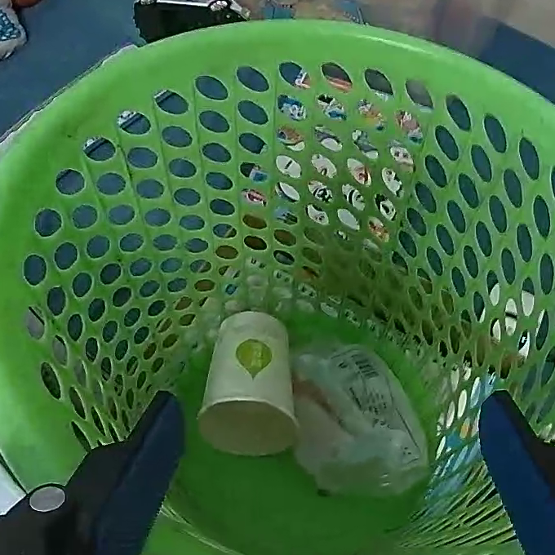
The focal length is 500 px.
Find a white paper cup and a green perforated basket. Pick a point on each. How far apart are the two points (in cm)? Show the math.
White paper cup: at (246, 415), depth ~ 30.4 cm
Green perforated basket: at (381, 191), depth ~ 30.3 cm
Offset in the image plane ~ 16.3 cm
Depth offset = 30.4 - 30.3 = 0.1 cm
Total distance = sqrt(offset in the image plane**2 + depth offset**2) = sqrt(16.3**2 + 0.1**2) = 16.3 cm
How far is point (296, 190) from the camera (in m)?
0.307
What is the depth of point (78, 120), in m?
0.181
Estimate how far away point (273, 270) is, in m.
0.357
